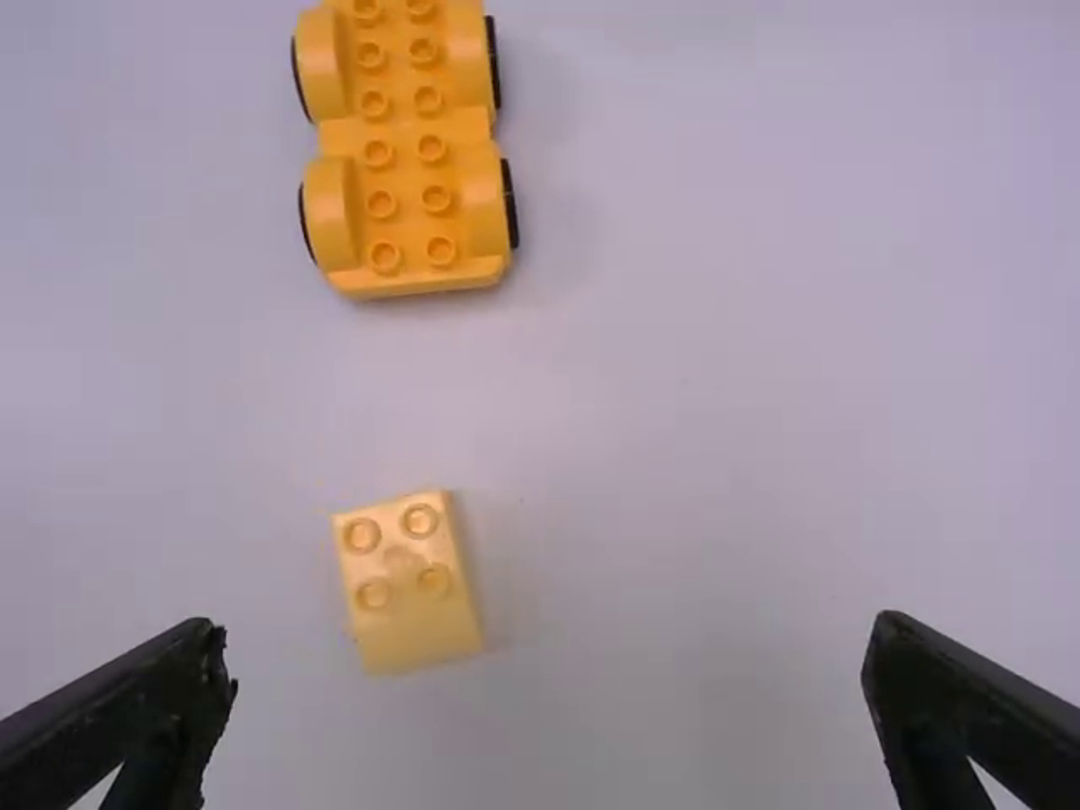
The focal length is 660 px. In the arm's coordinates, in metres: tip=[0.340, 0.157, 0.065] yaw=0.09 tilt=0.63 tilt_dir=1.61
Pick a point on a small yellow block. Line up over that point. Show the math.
Small yellow block: at (407, 586)
Where the gripper would land: (536, 592)
Error right in the image ≈ -0.034 m
Error up in the image ≈ 0.004 m
Image right, in the arm's axes = (cos(yaw), sin(yaw)) = (cos(0.09), sin(0.09)) = (0.996, 0.090)
Image up, in the arm's axes = (-sin(yaw), cos(yaw)) = (-0.090, 0.996)
Move = error right · image right + error up · image up = -0.034 · (0.996, 0.090) + 0.004 · (-0.090, 0.996) = (-0.034, 0.001) m
Goal = tip + move = (0.340, 0.157) + (-0.034, 0.001) = (0.306, 0.158) m
Length of the move = √((-0.034)² + 0.001²) = 0.034 m
Lined up before moving (within 0.02 m)? 0.034 ≥ 0.02, so no
